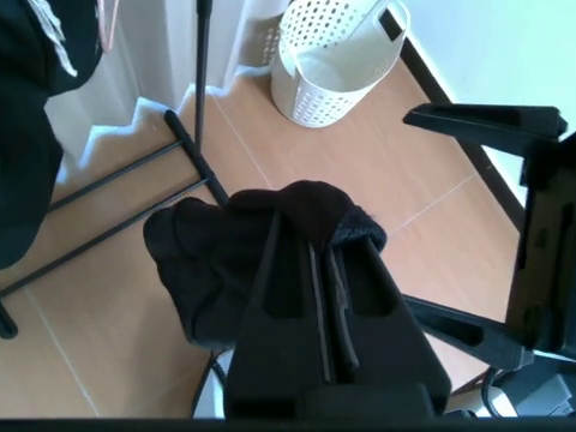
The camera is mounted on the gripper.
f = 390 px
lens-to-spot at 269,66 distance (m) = 1.56
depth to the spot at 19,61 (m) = 0.48
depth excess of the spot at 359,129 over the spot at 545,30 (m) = 0.38
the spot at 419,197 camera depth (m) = 1.58
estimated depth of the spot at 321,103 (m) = 1.30
